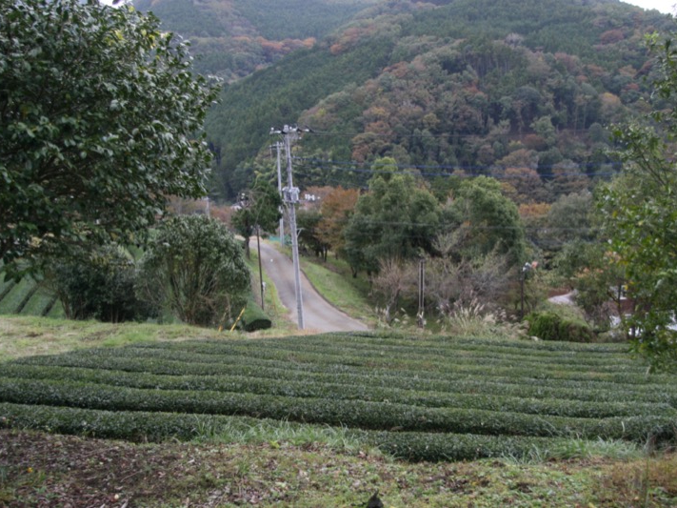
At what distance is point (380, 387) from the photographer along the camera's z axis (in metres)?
7.59

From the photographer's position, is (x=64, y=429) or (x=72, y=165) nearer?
(x=72, y=165)

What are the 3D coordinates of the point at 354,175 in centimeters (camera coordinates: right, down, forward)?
(149, -709, 4726)

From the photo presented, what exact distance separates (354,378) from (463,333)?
10.1 meters

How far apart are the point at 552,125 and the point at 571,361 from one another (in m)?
49.5

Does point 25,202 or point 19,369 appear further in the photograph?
point 19,369

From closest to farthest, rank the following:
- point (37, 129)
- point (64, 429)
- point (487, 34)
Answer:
point (37, 129)
point (64, 429)
point (487, 34)

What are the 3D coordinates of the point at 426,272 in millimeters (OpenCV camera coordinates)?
(4803, 989, 28374)

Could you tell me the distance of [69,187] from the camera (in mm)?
4386

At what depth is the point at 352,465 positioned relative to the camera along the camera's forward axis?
458cm

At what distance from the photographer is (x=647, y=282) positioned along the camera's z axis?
12.0 ft

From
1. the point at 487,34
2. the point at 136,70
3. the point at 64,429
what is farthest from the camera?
the point at 487,34

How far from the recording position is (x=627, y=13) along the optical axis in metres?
71.2

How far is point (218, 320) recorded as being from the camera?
17.4 meters

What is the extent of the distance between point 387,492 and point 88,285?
1542cm

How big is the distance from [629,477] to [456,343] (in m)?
9.74

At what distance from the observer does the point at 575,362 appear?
37.9 ft

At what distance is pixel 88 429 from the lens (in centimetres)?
561

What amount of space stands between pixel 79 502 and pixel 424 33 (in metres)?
80.6

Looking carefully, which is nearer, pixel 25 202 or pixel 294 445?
pixel 25 202

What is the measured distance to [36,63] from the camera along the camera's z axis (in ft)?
12.6

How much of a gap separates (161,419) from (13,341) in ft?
27.6

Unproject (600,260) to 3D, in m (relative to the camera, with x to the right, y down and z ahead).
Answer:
(9.55, 0.24, 18.72)
